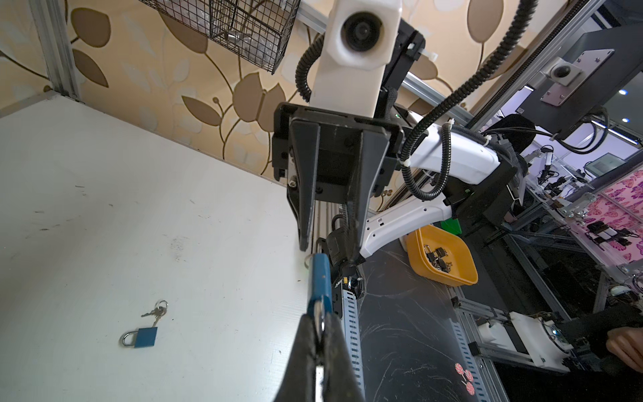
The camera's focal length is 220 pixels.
### I'm curious how wide the yellow bin at (429, 235) is.
0.25 metres

### What is the depth value of the yellow bin at (429, 235)?
0.80 metres

